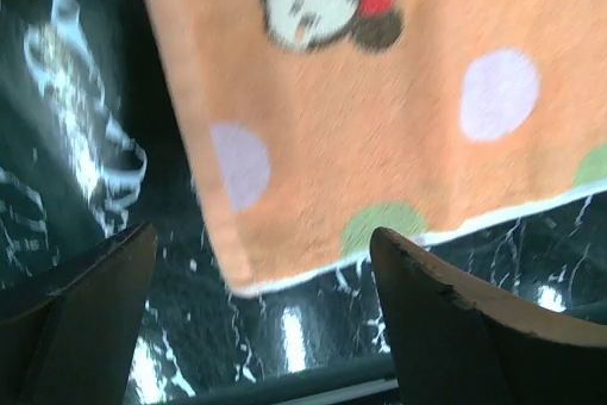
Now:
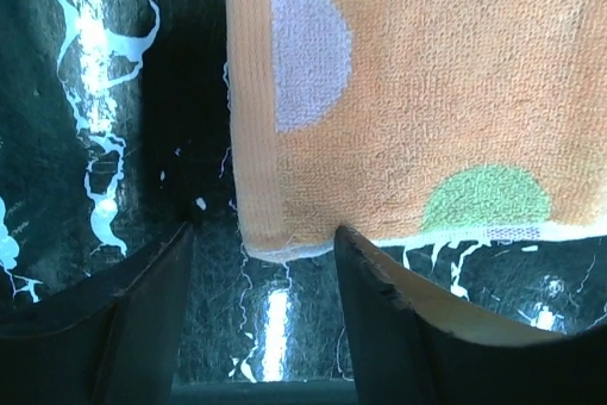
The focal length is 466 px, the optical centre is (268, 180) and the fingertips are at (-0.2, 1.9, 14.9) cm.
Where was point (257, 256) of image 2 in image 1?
[236, 293]
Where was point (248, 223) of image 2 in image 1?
[226, 272]
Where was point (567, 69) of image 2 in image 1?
[407, 139]
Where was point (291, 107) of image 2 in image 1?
[238, 197]
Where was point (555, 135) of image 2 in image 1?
[413, 178]
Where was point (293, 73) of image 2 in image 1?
[235, 177]
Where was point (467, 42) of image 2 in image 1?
[340, 136]
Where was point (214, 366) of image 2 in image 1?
[224, 374]
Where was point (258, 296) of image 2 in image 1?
[244, 319]
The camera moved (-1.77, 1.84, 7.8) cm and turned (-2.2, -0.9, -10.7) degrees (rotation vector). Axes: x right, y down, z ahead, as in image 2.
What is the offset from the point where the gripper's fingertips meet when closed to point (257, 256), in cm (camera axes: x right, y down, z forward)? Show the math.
Match in image 1: (236, 293)
Lens distortion: small
Corrected for the turn = (236, 293) rotated by (2.2, 0.9, 10.7) degrees = (225, 267)
Shift in x = 225 - 257 = -32 px
Pixels from centre = 225 - 268 = -43 px
Depth = (focal length × move right - pixels from centre × move ahead) / shift = (466 × (-1.77) - (-43) × 7.8) / (-32) = (-824.82 - (-335.4)) / (-32) = -489.42 / (-32) = 15.3 cm
Right of the camera = (x - centre x) × depth / focal length = (257 - 268) × 15.3 / 466 = -0.4 cm
Down from the camera = (y - centre y) × depth / focal length = (256 - 180) × 15.3 / 466 = 2.5 cm
From the fingertips = (right, down, depth) - fingertips = (-0.4, 2.5, 15.3) - (-0.2, 1.9, 14.9) = (-0.2, 0.6, 0.4) cm
Between the fingers? yes
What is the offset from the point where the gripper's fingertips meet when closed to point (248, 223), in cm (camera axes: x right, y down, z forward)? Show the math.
Match in image 1: (226, 272)
Lens distortion: small
Corrected for the turn = (226, 272) rotated by (2.2, 0.9, 10.7) degrees = (219, 245)
Shift in x = 219 - 248 = -29 px
Pixels from centre = 219 - 268 = -49 px
Depth = (focal length × move right - pixels from centre × move ahead) / shift = (466 × (-1.77) - (-49) × 7.8) / (-29) = (-824.82 - (-382.2)) / (-29) = -442.62 / (-29) = 15.3 cm
Right of the camera = (x - centre x) × depth / focal length = (248 - 268) × 15.3 / 466 = -0.7 cm
Down from the camera = (y - centre y) × depth / focal length = (223 - 180) × 15.3 / 466 = 1.4 cm
From the fingertips = (right, down, depth) - fingertips = (-0.7, 1.4, 15.3) - (-0.2, 1.9, 14.9) = (-0.5, -0.5, 0.4) cm
Between the fingers? maybe
